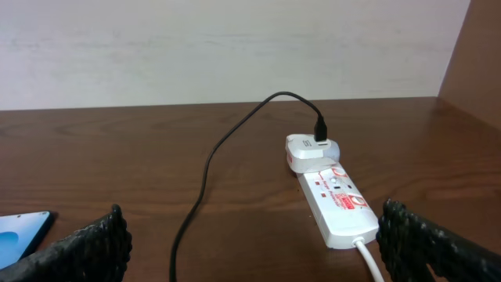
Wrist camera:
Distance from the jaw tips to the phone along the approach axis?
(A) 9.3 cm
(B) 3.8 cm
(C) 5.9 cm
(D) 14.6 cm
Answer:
(D)
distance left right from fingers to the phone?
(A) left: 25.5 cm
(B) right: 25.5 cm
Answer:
(A)
